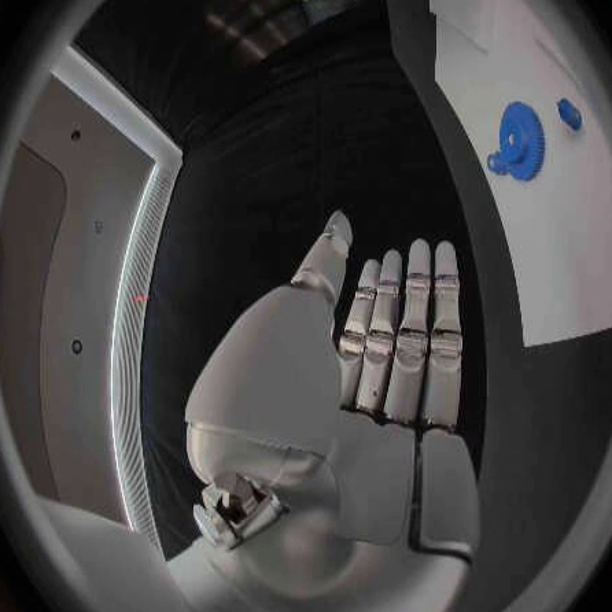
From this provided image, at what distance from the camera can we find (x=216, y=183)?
96.7 cm

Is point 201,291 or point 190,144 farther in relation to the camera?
point 190,144

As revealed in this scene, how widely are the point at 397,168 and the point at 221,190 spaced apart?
90.8 cm

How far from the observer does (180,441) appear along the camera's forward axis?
815 mm

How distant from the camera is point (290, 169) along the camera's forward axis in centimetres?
74.8

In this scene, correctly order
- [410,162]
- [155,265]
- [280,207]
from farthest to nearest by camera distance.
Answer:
[155,265], [280,207], [410,162]

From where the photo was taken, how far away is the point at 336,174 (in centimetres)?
65.2

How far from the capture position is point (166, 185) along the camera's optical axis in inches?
48.46

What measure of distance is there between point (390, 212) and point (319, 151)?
39.5 centimetres

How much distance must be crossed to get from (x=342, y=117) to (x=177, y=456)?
66.51 inches

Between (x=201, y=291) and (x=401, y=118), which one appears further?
(x=201, y=291)

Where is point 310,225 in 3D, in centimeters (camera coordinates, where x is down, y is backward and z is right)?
(-23.9, -66.7, 1.6)

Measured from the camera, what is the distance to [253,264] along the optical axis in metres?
0.748

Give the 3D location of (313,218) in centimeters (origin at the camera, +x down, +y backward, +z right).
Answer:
(-26.2, -66.7, 2.6)

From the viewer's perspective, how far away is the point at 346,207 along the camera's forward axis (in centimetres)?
61.9

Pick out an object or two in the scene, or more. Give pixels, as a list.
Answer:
- gear (520, 139)

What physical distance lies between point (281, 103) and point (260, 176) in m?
0.475

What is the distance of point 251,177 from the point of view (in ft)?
2.751
